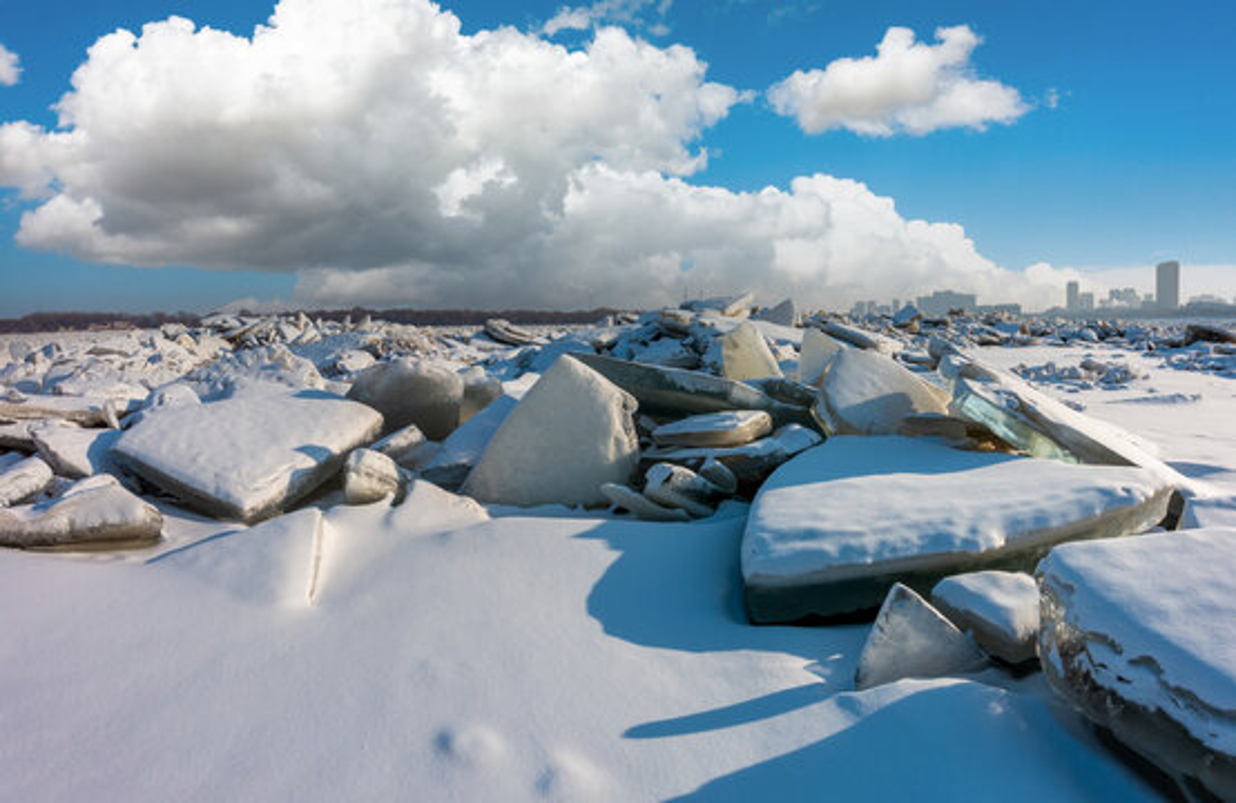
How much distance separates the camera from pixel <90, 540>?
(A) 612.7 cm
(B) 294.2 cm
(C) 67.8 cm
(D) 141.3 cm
(B) 294.2 cm
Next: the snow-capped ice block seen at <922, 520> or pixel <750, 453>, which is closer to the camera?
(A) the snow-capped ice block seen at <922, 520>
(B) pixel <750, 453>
(A) the snow-capped ice block seen at <922, 520>
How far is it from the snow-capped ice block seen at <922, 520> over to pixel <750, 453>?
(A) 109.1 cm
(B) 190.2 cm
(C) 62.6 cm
(A) 109.1 cm
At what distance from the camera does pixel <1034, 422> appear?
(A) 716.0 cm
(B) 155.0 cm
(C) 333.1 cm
(C) 333.1 cm
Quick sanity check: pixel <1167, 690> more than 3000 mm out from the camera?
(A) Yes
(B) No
(B) No
